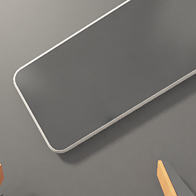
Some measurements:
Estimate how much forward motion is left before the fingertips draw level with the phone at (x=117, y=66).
1.3 inches
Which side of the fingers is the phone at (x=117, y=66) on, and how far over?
Right: 1.0 inches
